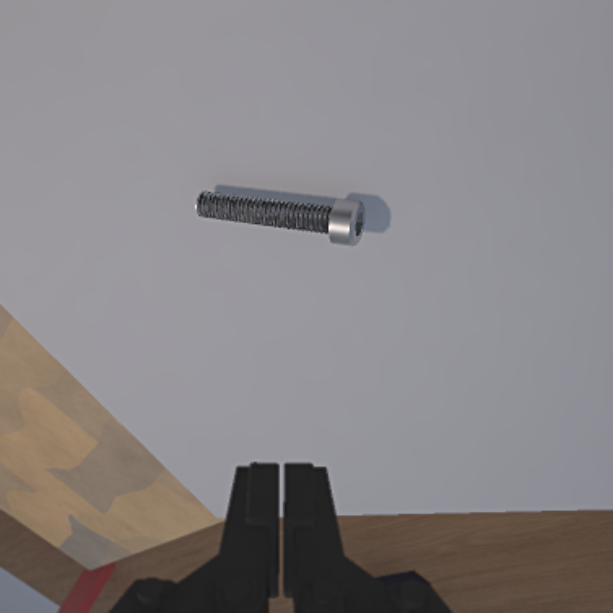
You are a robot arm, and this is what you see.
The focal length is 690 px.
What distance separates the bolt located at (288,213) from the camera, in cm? 28.9
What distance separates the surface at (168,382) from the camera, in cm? 43.7
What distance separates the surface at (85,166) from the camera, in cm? 33.2
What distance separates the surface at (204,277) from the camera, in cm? 35.5
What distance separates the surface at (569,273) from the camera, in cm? 27.6
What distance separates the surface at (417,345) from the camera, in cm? 33.2
